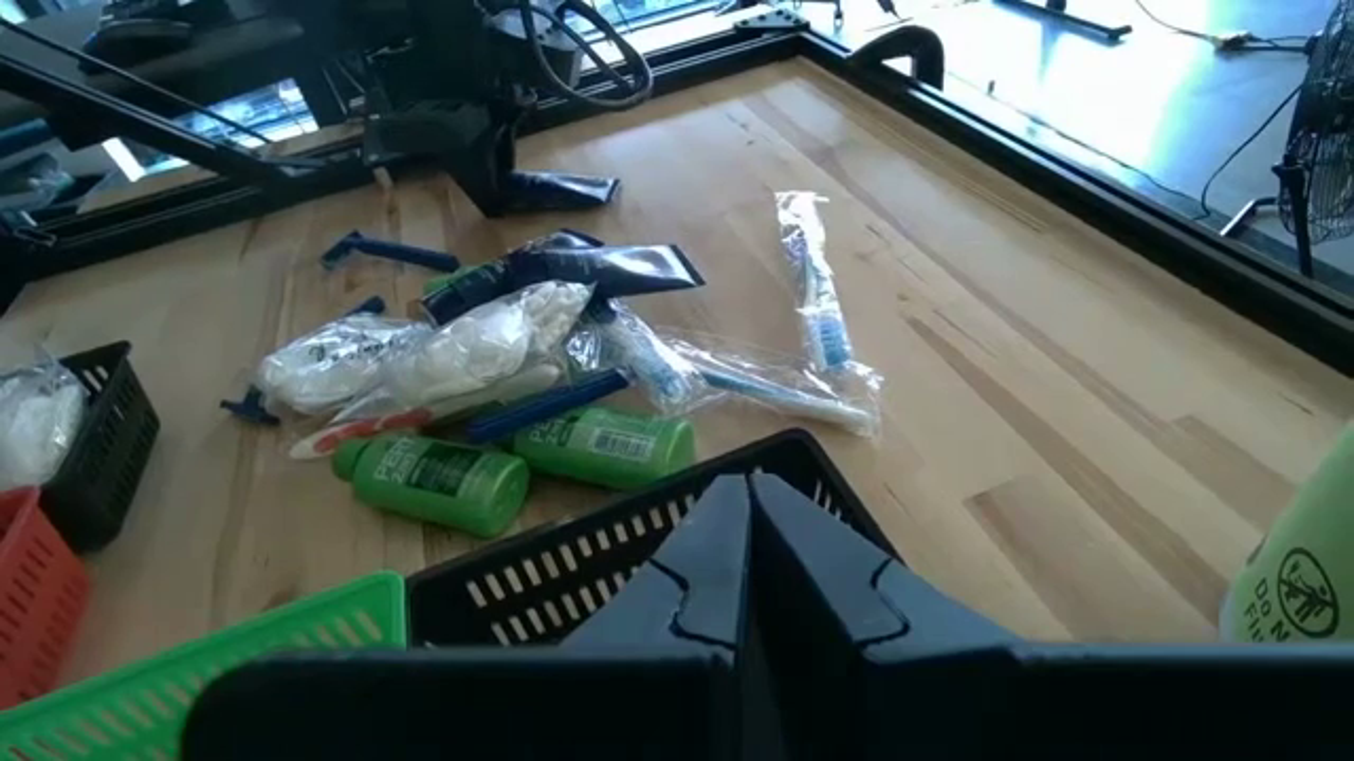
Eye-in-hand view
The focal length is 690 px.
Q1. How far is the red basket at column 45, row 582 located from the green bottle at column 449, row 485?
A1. 17.0 centimeters

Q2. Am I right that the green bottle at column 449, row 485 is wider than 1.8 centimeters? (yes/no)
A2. yes

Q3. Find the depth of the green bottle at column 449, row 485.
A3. 30.1 centimeters

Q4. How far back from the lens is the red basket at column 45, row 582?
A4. 28.5 centimeters

